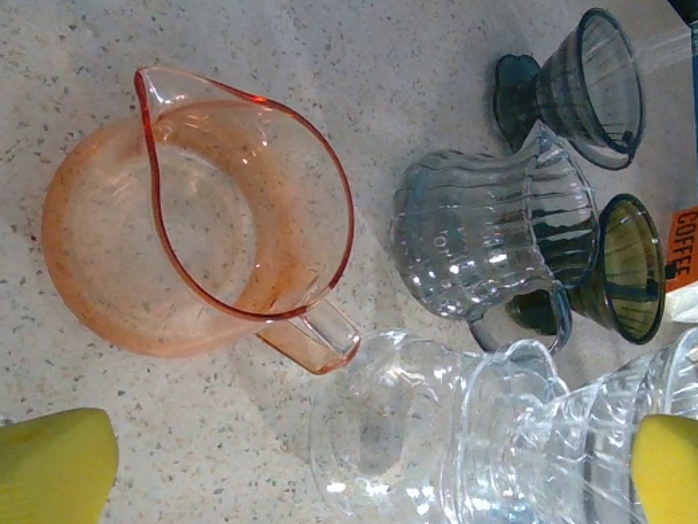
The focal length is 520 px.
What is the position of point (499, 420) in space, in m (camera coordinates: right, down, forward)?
(0.062, 0.065, 0.214)

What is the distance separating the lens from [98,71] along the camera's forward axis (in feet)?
0.734

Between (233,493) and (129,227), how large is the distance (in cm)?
13.1

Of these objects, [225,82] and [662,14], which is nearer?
[225,82]

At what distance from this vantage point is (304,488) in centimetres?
27.0

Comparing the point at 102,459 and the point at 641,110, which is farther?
the point at 641,110

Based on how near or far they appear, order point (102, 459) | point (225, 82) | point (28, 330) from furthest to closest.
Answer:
point (225, 82) > point (28, 330) > point (102, 459)

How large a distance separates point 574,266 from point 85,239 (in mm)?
253

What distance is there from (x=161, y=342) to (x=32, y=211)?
74 mm

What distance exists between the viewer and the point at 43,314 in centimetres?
20.4

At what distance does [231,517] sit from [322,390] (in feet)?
0.239

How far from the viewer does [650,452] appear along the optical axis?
0.284ft

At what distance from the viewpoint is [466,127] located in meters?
0.384

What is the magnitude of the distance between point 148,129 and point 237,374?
13.9 centimetres

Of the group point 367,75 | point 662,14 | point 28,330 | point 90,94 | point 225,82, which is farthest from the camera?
point 662,14

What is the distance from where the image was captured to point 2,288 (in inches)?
7.73

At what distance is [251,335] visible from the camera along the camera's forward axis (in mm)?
258

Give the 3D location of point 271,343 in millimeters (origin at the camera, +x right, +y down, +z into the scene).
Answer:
(-34, 35, 229)

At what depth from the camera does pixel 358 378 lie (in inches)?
11.57

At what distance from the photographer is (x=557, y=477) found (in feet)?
0.580

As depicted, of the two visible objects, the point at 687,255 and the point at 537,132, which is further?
the point at 687,255

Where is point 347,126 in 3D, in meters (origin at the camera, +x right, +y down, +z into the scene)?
(-0.001, -0.081, 0.310)

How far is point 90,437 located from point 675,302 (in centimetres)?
64.1
